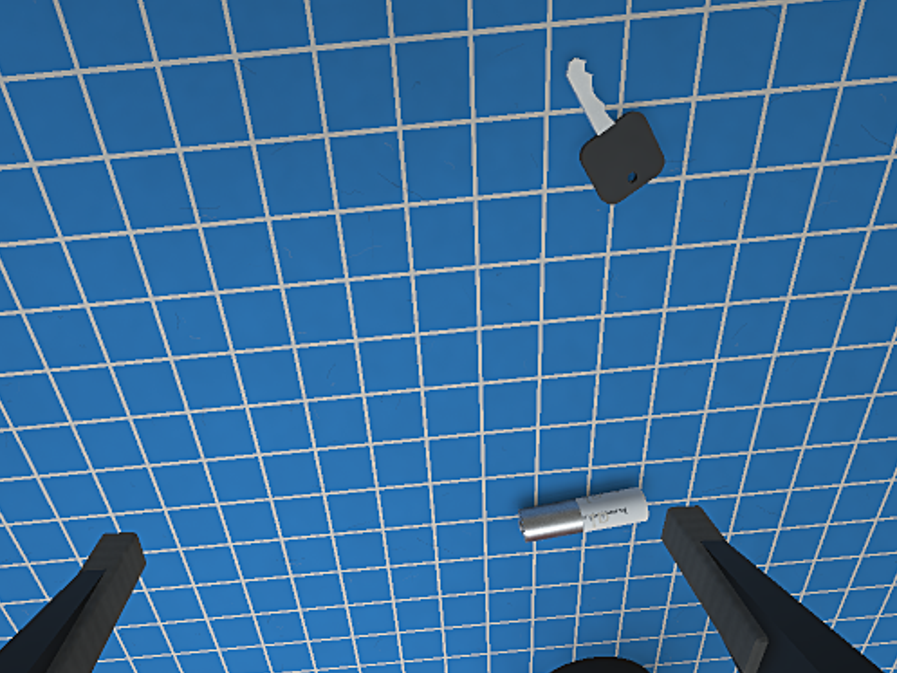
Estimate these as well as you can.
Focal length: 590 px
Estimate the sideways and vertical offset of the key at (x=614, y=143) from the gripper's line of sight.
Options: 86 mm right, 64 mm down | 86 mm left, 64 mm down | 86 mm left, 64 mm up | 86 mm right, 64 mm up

86 mm right, 64 mm up

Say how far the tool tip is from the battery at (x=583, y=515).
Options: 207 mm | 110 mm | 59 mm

207 mm

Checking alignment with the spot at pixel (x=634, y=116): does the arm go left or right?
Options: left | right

right

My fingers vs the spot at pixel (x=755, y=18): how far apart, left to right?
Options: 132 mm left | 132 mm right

132 mm right

